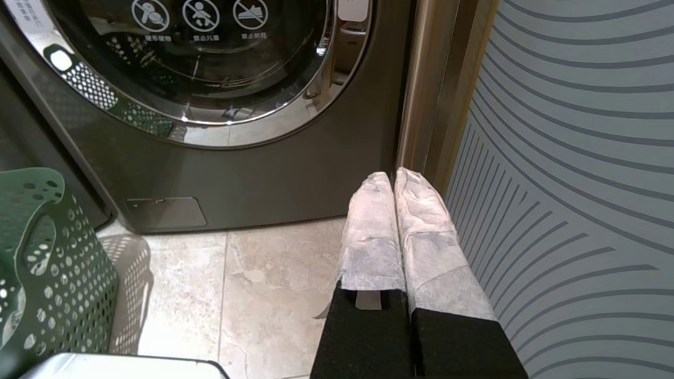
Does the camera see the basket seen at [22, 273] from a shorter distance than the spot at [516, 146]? no
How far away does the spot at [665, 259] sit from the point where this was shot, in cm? 17 cm
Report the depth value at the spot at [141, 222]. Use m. 0.99 m
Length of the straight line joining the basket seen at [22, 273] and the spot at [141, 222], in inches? 15 in
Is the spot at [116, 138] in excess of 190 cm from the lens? no
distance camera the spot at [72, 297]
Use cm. 72 cm
